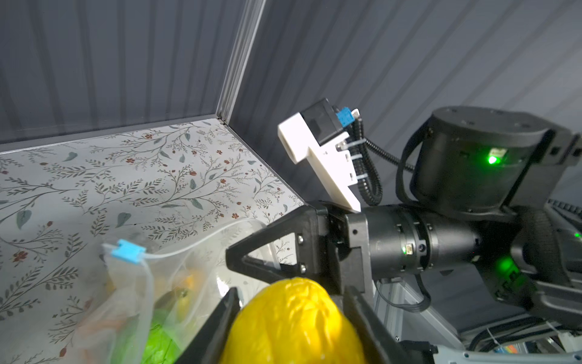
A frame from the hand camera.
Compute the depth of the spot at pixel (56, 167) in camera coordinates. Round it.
~0.37m
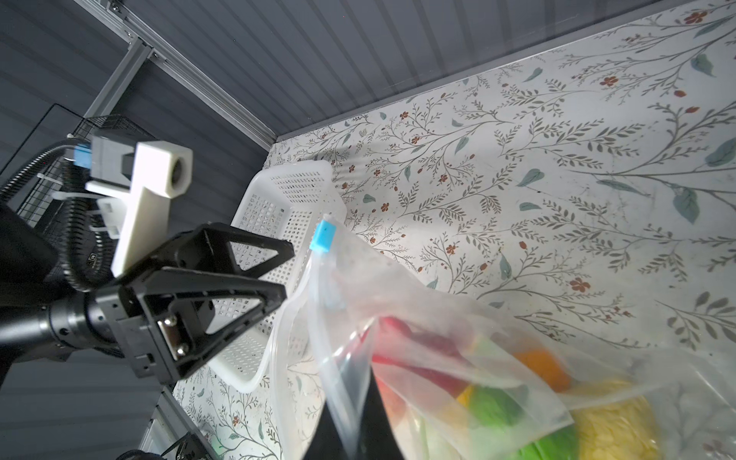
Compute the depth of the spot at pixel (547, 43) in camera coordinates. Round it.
~0.40m
